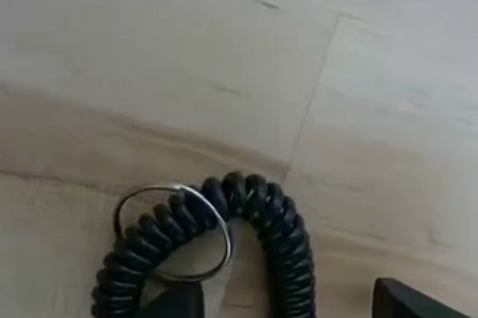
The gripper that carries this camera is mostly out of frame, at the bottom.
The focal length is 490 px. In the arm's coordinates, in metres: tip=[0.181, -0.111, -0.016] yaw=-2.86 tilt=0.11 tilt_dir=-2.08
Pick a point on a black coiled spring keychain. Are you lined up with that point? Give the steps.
Black coiled spring keychain: at (290, 289)
Spot straight below the gripper: (295, 304)
Gap right in the picture: about -0.002 m
Gap up in the picture: about 0.007 m
Picture right, in the arm's axes = (cos(yaw), sin(yaw)) = (cos(-2.86), sin(-2.86)) = (-0.961, -0.278)
Picture up, in the arm's axes = (-sin(yaw), cos(yaw)) = (0.278, -0.961)
Move = gap right * picture right + gap up * picture up = -0.002 * (-0.961, -0.278) + 0.007 * (0.278, -0.961) = (0.004, -0.006) m
Goal = tip + move = (0.181, -0.111) + (0.004, -0.006) = (0.185, -0.117) m
Distance to move = sqrt(0.004^2 + (-0.006)^2) = 0.007 m
Lined up (within 0.02 m)? 0.007 < 0.02, so yes
